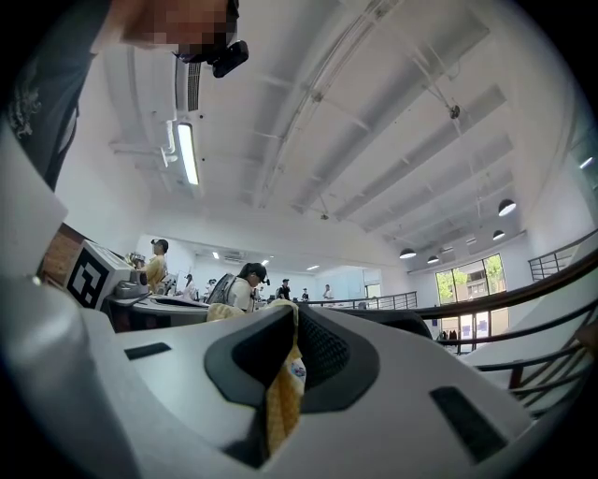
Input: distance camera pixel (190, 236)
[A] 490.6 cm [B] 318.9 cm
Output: [B]
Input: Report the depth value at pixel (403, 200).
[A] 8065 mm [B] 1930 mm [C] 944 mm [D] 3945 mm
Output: [D]
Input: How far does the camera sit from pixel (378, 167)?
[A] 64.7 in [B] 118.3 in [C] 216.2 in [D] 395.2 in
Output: [B]
